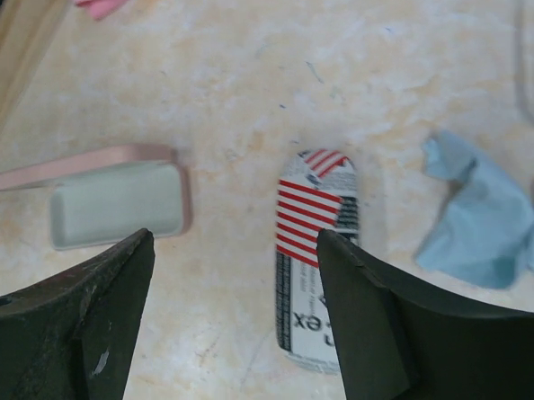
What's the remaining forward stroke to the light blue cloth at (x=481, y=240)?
~0.042 m.
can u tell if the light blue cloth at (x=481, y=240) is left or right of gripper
Right.
